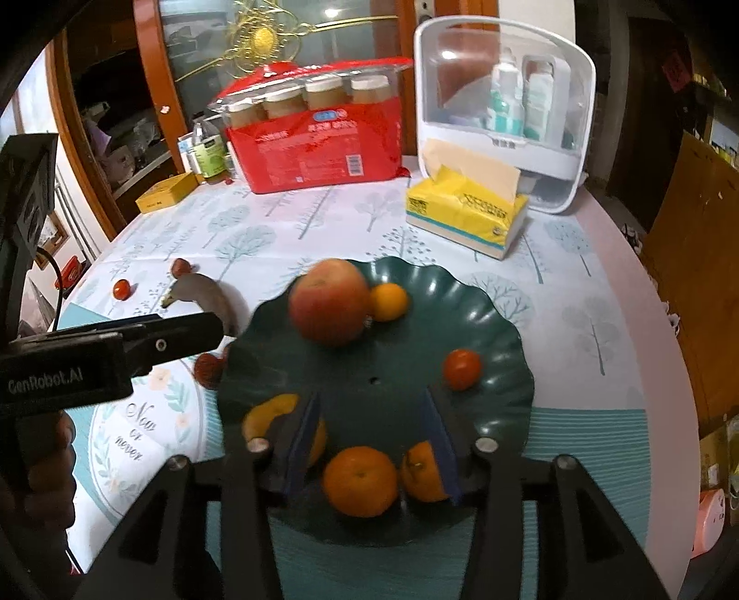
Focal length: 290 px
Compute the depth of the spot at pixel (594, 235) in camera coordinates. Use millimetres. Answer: Around 321 millimetres.
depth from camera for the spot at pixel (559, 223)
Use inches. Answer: It's 13.4 inches away.
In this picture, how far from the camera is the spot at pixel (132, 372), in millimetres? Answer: Approximately 71 millimetres.
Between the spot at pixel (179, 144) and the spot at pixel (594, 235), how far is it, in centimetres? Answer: The distance is about 96.4 centimetres.
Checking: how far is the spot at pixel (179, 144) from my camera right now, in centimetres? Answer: Its depth is about 53.5 centimetres.
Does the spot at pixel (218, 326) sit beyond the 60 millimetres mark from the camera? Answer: Yes
